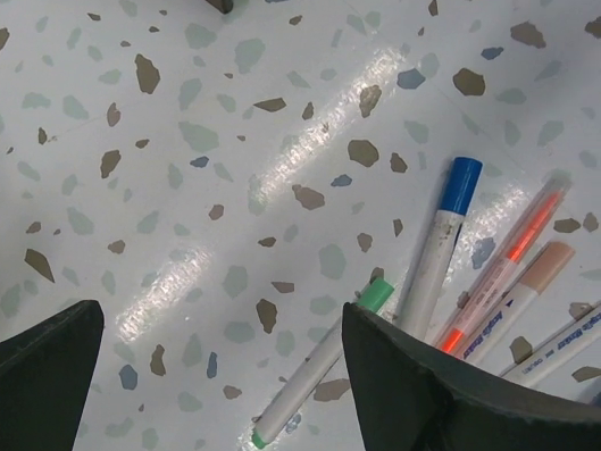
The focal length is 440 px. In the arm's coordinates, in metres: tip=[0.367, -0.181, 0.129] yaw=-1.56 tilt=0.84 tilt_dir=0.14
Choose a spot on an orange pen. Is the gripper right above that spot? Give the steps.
Orange pen: pixel (493, 283)
Going straight down, the gripper lands at: (256, 275)
Offset right in the picture ≈ 0.133 m
Offset up in the picture ≈ -0.001 m
Picture right, in the arm's axes = (cos(yaw), sin(yaw)) = (cos(-1.56), sin(-1.56)) = (0.011, -1.000)
Picture up, in the arm's axes = (-sin(yaw), cos(yaw)) = (1.000, 0.011)
Move = offset right × picture right + offset up × picture up = 0.133 × (0.011, -1.000) + (-0.001) × (1.000, 0.011) = (0.000, -0.133) m
Goal = tip + move = (0.367, -0.181) + (0.000, -0.133) = (0.367, -0.314) m
Distance to move = √(0.000² + (-0.133)²) = 0.133 m
Lined up (within 0.02 m)? 0.133 ≥ 0.02, so no
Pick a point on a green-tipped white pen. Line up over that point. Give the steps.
Green-tipped white pen: pixel (289, 400)
Going straight down, the gripper lands at: (256, 275)
Offset right in the picture ≈ 0.020 m
Offset up in the picture ≈ -0.074 m
Picture right, in the arm's axes = (cos(yaw), sin(yaw)) = (cos(-1.56), sin(-1.56)) = (0.011, -1.000)
Picture up, in the arm's axes = (-sin(yaw), cos(yaw)) = (1.000, 0.011)
Move = offset right × picture right + offset up × picture up = 0.020 × (0.011, -1.000) + (-0.074) × (1.000, 0.011) = (-0.074, -0.021) m
Goal = tip + move = (0.367, -0.181) + (-0.074, -0.021) = (0.293, -0.202) m
Distance to move = √((-0.074)² + (-0.021)²) = 0.077 m
Lined up before the move (within 0.02 m)? 0.077 ≥ 0.02, so no
